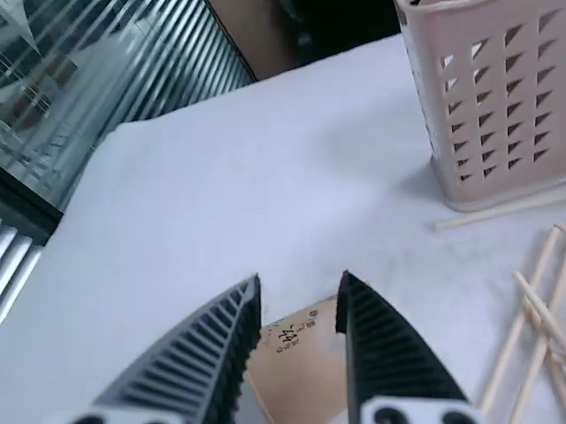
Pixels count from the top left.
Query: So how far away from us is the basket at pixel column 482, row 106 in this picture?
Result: The basket at pixel column 482, row 106 sits about 22.7 centimeters away.
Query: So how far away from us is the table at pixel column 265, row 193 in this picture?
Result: The table at pixel column 265, row 193 sits about 38.4 centimeters away.
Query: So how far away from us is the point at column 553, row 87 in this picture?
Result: The point at column 553, row 87 sits about 21.9 centimeters away.
